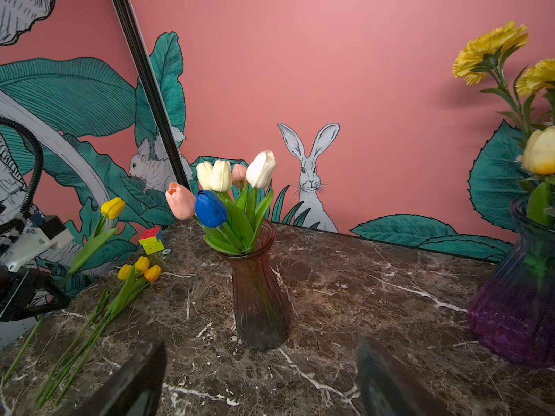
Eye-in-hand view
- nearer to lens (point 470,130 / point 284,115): point 470,130
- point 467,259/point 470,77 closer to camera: point 470,77
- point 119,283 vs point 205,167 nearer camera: point 205,167
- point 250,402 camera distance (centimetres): 36
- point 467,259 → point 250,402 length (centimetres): 54
